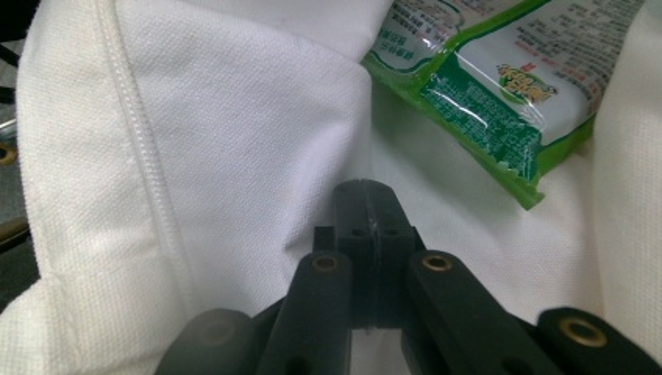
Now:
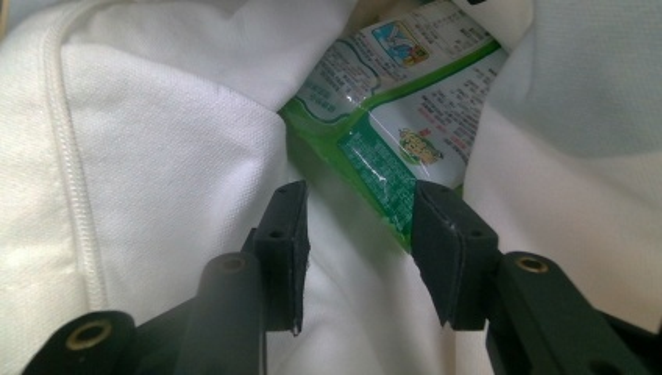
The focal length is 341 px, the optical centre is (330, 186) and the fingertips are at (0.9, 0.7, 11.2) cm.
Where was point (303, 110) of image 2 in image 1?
[377, 61]
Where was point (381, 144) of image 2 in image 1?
[475, 86]
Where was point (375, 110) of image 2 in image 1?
[462, 49]
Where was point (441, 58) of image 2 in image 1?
out of view
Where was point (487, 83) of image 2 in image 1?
[599, 4]
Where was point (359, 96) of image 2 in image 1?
[442, 35]
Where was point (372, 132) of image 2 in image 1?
[462, 73]
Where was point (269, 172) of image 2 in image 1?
[358, 135]
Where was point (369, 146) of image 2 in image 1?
[459, 91]
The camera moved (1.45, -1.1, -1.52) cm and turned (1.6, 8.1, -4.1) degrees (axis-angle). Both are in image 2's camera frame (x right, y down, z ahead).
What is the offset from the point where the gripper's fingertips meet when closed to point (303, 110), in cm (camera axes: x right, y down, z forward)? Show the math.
Same point in image 1: (377, 61)
Lens distortion: small
Corrected for the turn = (377, 61) rotated by (-1.6, -8.1, 4.1) degrees = (337, 75)
Parallax in y = 75 - 110 = -35 px
Pixels from centre = 75 - 186 = -111 px
Depth = (focal length * move down - pixels from centre * move ahead) / parallax = (341 * (-1.1) - (-111) * (-1.52)) / (-35) = (-375.1 - 168.72) / (-35) = -543.82 / (-35) = 15.5 cm
Right of the camera = (x - centre x) * depth / focal length = (303 - 330) * 15.5 / 341 = -1.2 cm
Down from the camera = (y - centre y) * depth / focal length = (110 - 186) * 15.5 / 341 = -3.5 cm
Offset = (right, down, depth) - fingertips = (-1.2, -3.5, 15.5) - (0.9, 0.7, 11.2) = (-2.1, -4.2, 4.3) cm
Between the fingers? no
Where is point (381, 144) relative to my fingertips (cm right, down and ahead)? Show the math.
Same point in image 1: (475, 86)
Lens distortion: small
Corrected for the turn = (475, 86) rotated by (-1.6, -8.1, 4.1) degrees = (426, 109)
Parallax in x = 426 - 381 = 45 px
Pixels from centre = 426 - 330 = 96 px
Depth = (focal length * move right - pixels from centre * move ahead) / parallax = (341 * 1.45 - 96 * (-1.52)) / 45 = (494.45 - (-145.92)) / 45 = 640.37 / 45 = 14.2 cm
Right of the camera = (x - centre x) * depth / focal length = (381 - 330) * 14.2 / 341 = 2.1 cm
Down from the camera = (y - centre y) * depth / focal length = (144 - 186) * 14.2 / 341 = -1.7 cm
Offset = (right, down, depth) - fingertips = (2.1, -1.7, 14.2) - (0.9, 0.7, 11.2) = (1.2, -2.4, 3.0) cm
Between the fingers? no
